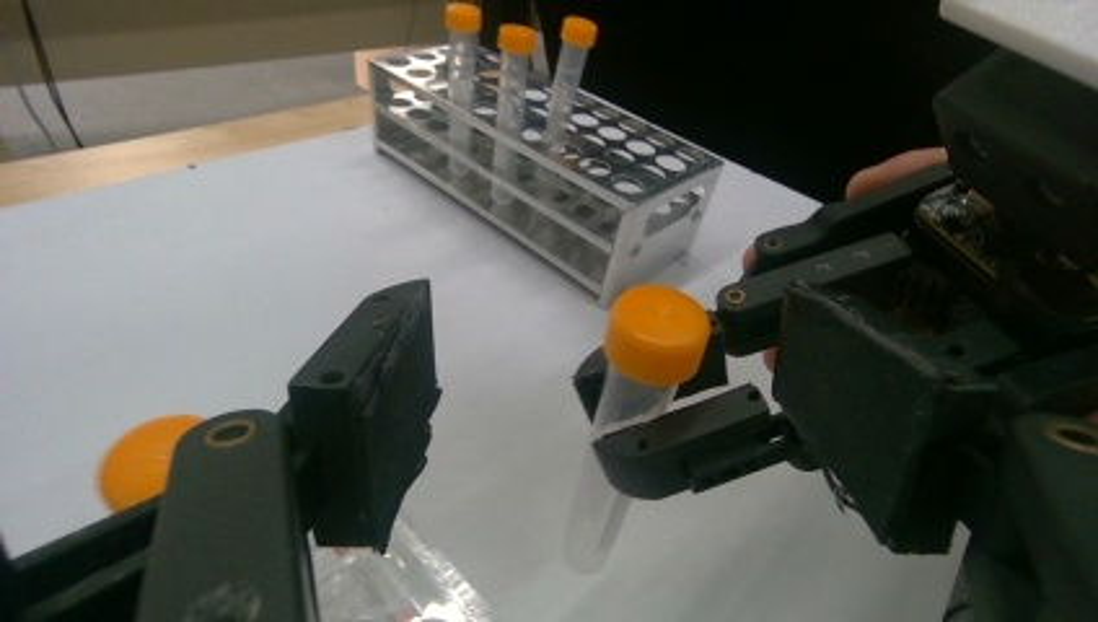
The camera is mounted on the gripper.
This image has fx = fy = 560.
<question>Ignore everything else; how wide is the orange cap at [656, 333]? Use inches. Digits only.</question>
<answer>0.8</answer>
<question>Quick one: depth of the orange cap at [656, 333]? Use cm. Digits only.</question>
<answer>11.9</answer>
